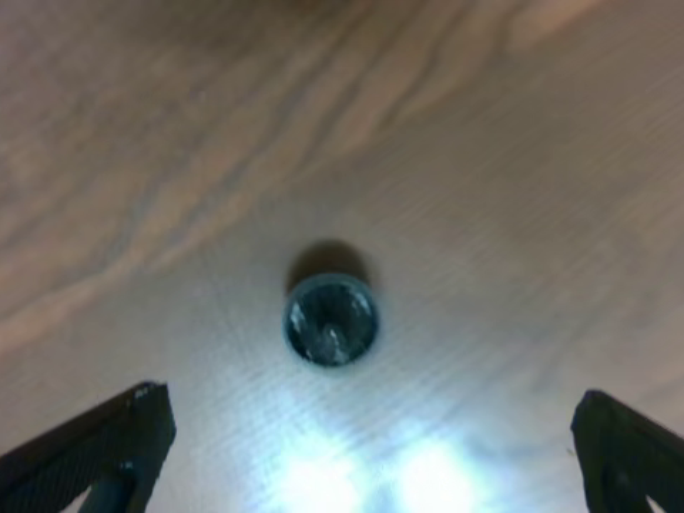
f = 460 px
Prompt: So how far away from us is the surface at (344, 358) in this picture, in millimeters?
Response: About 234 mm

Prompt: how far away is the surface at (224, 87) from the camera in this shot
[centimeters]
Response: About 23.4 cm

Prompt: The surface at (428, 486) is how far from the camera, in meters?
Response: About 0.273 m

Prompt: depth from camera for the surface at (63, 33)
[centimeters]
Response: About 22.7 cm

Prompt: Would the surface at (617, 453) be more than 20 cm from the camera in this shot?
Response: No

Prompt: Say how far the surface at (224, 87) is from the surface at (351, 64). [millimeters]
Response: About 65 mm

